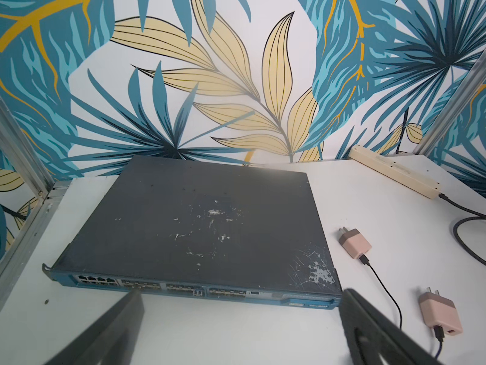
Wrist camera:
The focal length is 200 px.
The left/right displacement of the plug near column 438, row 308 relative to the tool tip is 32.4 cm to the right.
The camera depth at the plug near column 438, row 308 is 33.3 cm.
